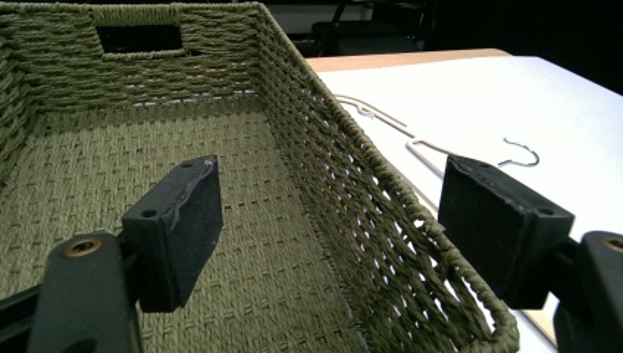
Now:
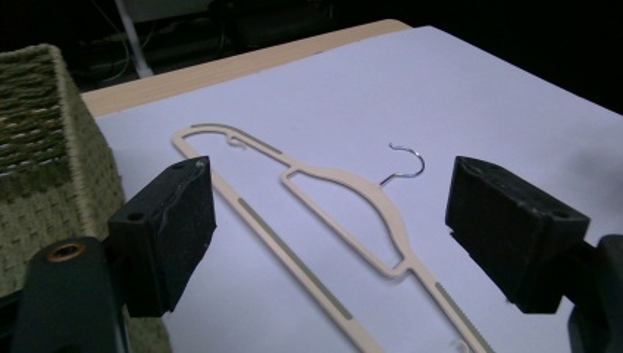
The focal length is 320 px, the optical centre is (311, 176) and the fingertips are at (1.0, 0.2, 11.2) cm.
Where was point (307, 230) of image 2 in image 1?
[432, 184]
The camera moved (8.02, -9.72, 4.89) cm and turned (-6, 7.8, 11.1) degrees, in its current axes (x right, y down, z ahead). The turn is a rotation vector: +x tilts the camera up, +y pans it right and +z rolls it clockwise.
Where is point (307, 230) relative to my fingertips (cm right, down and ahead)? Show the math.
Same point in image 1: (432, 184)
Lens distortion: small
Without the rotation = (432, 184) rotated by (6, -7.8, -11.1) degrees = (381, 132)
Parallax in y = 132 - 230 = -98 px
Pixels from centre = 132 - 176 = -44 px
Depth = (focal length * move down - pixels from centre * move ahead) / parallax = (320 * (-9.72) - (-44) * 4.89) / (-98) = (-3110.4 - (-215.16)) / (-98) = -2895.24 / (-98) = 29.5 cm
Right of the camera = (x - centre x) * depth / focal length = (307 - 311) * 29.5 / 320 = -0.4 cm
Down from the camera = (y - centre y) * depth / focal length = (230 - 176) * 29.5 / 320 = 5.0 cm
From the fingertips = (right, down, depth) - fingertips = (-0.4, 5.0, 29.5) - (1.0, 0.2, 11.2) = (-1.4, 4.8, 18.3) cm
Would closing now pinch that exact spot? no
